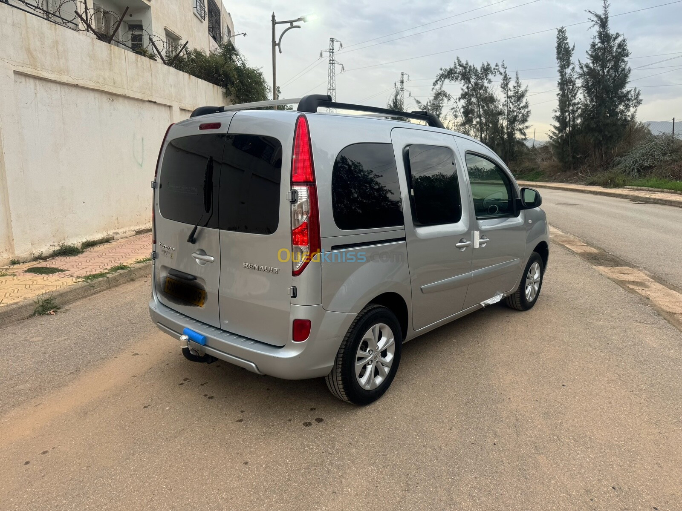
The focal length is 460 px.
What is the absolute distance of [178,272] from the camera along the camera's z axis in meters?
3.29

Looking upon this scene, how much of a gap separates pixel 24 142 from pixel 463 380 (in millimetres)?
7076

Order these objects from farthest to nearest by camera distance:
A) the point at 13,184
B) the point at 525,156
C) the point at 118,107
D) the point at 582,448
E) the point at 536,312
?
the point at 525,156, the point at 118,107, the point at 13,184, the point at 536,312, the point at 582,448

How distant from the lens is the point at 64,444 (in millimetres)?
2727

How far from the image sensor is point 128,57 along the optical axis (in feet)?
29.5

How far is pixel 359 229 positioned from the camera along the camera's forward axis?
2893 millimetres

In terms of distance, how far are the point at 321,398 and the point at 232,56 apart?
1386 centimetres

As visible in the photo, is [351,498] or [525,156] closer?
[351,498]

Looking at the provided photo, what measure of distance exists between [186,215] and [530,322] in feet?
12.0

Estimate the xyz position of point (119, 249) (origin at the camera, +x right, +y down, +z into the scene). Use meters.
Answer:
(-3.87, -0.10, 8.05)

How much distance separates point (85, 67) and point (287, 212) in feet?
24.2

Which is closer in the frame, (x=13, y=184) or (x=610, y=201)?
(x=13, y=184)

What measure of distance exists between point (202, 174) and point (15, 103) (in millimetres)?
5492

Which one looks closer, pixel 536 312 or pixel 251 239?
pixel 251 239

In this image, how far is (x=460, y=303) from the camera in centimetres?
407

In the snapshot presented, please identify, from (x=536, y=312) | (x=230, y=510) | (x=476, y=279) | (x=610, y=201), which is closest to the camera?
(x=230, y=510)

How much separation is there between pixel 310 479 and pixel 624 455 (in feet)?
5.95

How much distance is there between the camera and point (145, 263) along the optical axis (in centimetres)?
704

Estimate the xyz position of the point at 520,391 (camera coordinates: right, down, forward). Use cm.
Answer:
(133, 101, 341)

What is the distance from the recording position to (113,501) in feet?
7.40

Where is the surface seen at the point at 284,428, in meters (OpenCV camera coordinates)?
(-0.36, 1.10, 2.92)

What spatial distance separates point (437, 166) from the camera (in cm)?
367

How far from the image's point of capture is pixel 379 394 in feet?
10.7
